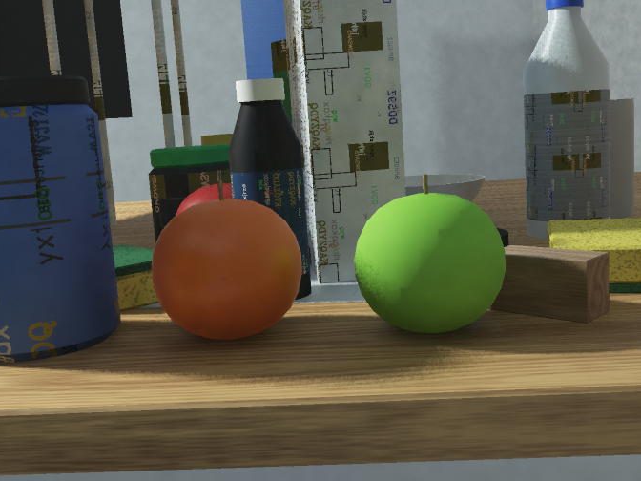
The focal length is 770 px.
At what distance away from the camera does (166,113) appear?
742mm

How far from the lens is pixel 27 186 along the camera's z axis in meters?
0.379

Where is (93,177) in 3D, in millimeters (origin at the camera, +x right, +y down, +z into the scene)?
(-120, -33, 407)

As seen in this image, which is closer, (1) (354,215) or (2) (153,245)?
(1) (354,215)

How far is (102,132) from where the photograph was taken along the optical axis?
0.924 metres

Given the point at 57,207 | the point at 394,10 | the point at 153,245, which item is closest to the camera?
the point at 57,207

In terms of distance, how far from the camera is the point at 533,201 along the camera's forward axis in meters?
0.650

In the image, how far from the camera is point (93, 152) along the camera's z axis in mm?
408

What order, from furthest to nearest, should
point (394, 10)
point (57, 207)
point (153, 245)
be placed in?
point (153, 245) → point (394, 10) → point (57, 207)

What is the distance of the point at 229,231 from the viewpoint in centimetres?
37.9

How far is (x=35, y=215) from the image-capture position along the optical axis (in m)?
0.383

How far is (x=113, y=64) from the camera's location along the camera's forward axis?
1.119 m

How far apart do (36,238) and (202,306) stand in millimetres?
90

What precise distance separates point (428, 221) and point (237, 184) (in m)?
0.156

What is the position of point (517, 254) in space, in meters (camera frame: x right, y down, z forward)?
(0.107, 0.008, 0.417)

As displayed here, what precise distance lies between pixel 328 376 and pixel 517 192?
0.718 m

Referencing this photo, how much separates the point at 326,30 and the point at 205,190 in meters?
0.145

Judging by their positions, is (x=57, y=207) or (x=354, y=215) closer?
(x=57, y=207)

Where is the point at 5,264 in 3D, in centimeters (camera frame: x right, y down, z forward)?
(-15.6, 1.2, 38.2)

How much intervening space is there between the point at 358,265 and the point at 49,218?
15.7 cm

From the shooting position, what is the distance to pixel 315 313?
0.452 m

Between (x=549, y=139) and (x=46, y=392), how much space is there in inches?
17.52
